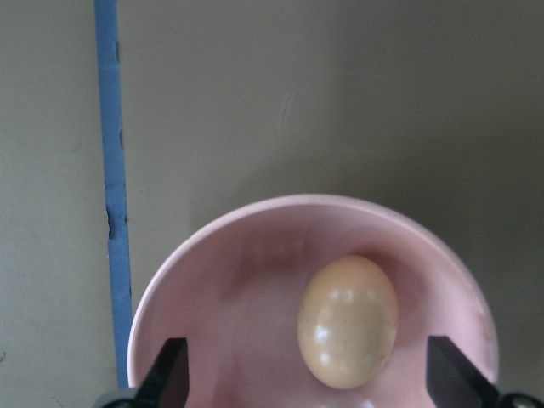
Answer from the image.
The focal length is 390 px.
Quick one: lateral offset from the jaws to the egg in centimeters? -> right 1.8
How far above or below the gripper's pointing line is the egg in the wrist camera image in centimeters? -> up 1.4
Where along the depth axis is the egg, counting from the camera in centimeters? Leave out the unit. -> 16.0
